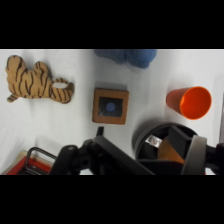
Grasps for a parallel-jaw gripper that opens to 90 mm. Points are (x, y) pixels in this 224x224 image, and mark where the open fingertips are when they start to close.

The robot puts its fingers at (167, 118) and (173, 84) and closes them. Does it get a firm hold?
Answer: No

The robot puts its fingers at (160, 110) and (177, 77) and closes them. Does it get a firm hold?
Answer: No

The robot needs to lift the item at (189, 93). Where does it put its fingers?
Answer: [[183, 118], [192, 84]]

